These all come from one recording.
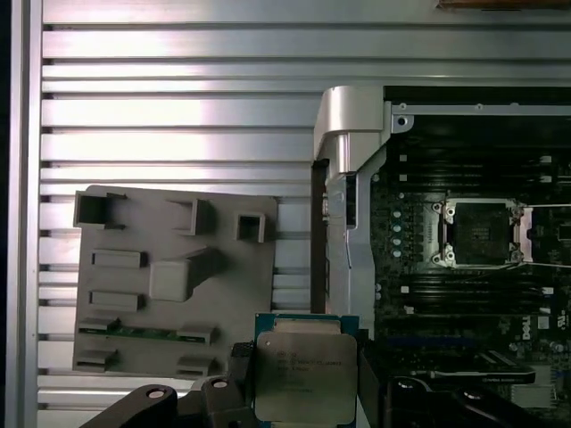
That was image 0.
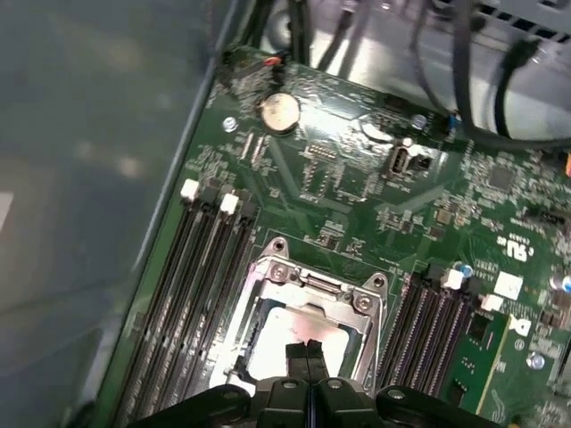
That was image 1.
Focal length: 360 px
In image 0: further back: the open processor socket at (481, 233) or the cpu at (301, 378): the open processor socket
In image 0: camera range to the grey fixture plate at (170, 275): 25.5cm
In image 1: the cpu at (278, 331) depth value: 17.8cm
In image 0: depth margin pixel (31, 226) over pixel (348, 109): 17.7cm
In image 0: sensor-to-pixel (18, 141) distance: 40.5cm
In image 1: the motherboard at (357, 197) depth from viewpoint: 18.8cm
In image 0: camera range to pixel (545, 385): 36.6cm
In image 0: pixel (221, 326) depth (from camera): 39.4cm
